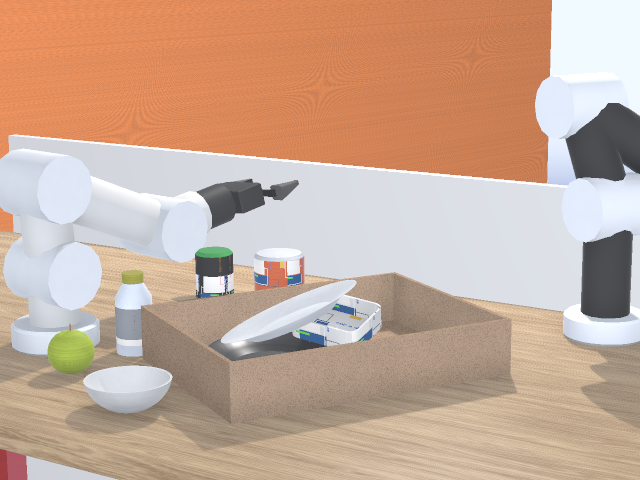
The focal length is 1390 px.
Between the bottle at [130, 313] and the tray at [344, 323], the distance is 0.3 meters.
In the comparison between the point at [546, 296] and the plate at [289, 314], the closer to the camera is the plate at [289, 314].
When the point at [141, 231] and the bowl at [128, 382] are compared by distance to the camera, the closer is the bowl at [128, 382].
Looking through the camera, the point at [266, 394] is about 1.7 meters away.
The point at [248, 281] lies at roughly 2.3 meters from the camera.
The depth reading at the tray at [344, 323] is 1.9 meters.
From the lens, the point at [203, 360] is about 1.7 meters away.
